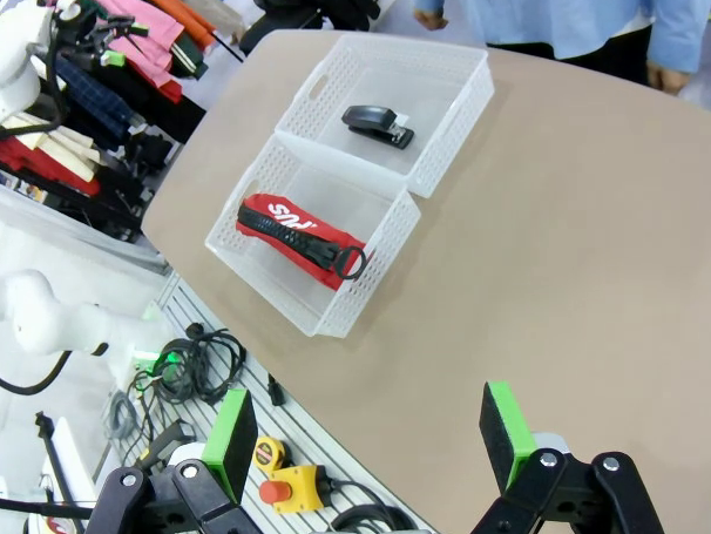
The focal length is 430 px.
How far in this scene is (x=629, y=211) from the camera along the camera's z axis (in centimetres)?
40.4

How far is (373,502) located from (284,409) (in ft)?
0.77

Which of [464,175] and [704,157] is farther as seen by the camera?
[464,175]

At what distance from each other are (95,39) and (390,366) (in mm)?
735

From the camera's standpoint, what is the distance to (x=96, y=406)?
1.91 meters

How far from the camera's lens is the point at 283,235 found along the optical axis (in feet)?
1.73

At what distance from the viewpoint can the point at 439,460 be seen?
429 millimetres

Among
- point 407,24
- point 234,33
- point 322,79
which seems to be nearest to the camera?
point 322,79

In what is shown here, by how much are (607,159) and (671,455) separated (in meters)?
0.34

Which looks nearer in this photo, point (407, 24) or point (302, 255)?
point (302, 255)

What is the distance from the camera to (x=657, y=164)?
398 mm

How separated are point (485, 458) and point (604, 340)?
0.573 feet

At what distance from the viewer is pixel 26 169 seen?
1494 millimetres

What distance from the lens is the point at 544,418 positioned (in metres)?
0.39

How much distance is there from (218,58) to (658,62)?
306.0 cm

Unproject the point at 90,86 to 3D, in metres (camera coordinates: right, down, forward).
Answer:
(-1.171, -0.804, 1.515)

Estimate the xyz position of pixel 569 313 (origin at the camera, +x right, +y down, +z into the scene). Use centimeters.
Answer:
(22.5, 4.9, 40.9)

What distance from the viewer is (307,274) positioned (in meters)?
0.61

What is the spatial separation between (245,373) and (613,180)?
0.71m

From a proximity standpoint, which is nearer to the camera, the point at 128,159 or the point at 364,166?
the point at 364,166

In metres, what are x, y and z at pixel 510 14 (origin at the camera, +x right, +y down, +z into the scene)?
(0.246, -0.404, 0.566)

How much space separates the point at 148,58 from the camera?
4.909 feet

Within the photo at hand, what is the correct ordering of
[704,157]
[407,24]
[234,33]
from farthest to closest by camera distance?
[234,33] → [407,24] → [704,157]
